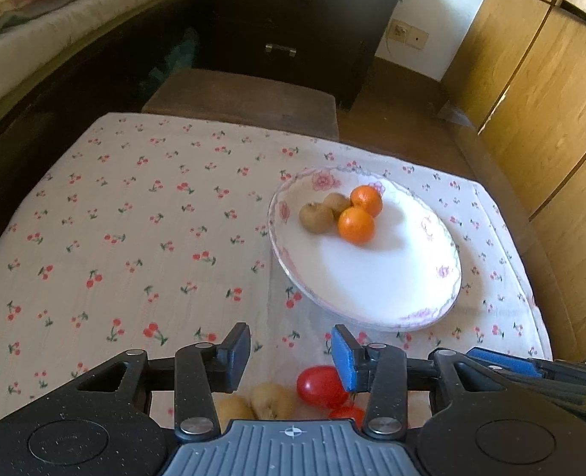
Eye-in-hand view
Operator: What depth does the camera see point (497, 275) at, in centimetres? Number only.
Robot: 32
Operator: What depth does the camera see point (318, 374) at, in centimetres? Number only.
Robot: 19
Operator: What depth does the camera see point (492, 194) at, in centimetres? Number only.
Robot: 90
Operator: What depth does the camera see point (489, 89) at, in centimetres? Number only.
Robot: 91
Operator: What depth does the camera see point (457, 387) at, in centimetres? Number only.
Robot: 7
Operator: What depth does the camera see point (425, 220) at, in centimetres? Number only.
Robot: 32
